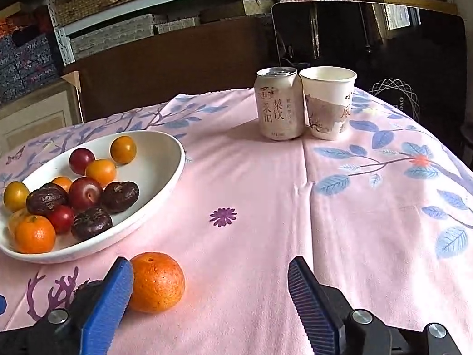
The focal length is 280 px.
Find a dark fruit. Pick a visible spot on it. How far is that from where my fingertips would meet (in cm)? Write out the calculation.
Where the fingertips would meet: pixel (214, 266), depth ≈ 12.9 cm
Dark fruit: pixel (120, 194), depth ≈ 28.1 cm
Ahead = object depth - fingertip depth = 28.1 - 12.9 = 15.2 cm
Right of the fingertips ≈ -9.7 cm
Down from the fingertips ≈ -3.2 cm
Total distance = sqrt(ahead^2 + right^2 + down^2) = sqrt(15.2^2 + (-9.7)^2 + (-3.2)^2) = 18.3 cm
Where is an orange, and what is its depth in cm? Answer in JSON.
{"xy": [158, 291], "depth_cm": 16.9}
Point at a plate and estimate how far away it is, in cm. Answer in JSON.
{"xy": [155, 170], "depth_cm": 34.7}
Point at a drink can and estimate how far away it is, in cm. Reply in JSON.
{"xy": [278, 88], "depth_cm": 32.1}
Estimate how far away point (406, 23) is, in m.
0.792
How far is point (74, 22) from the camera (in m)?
0.964
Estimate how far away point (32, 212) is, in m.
0.244
